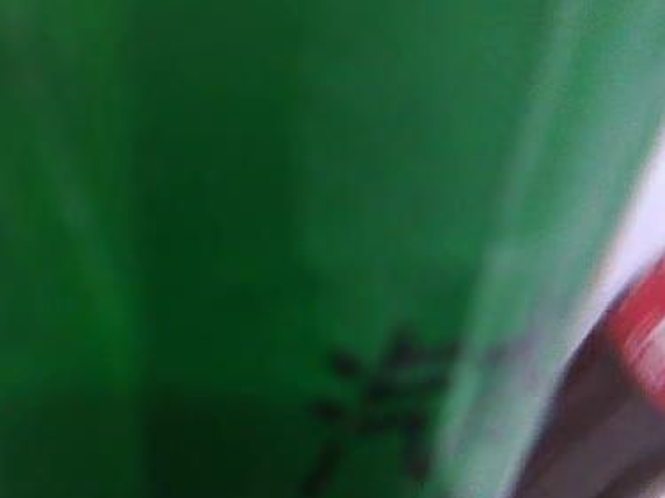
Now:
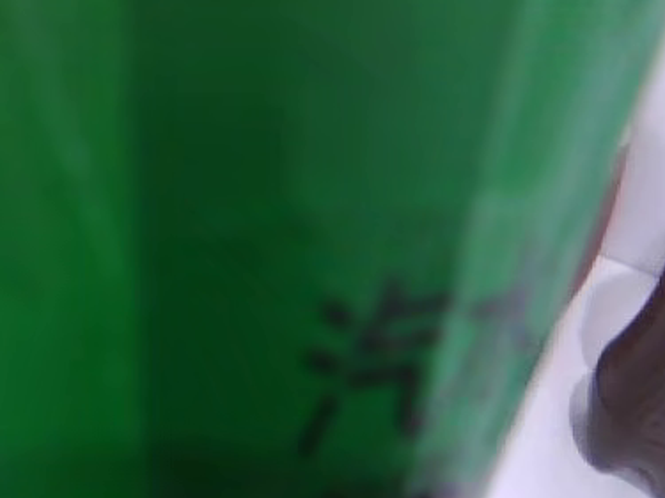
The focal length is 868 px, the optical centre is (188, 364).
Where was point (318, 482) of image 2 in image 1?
on the gripper
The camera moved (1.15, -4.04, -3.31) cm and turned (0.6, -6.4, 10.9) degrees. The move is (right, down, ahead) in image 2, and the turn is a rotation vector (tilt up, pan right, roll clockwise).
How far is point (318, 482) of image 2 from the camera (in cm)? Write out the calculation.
Match in image 1: it moves with the camera, so can't triangulate
Estimated depth ≈ 6.0 cm
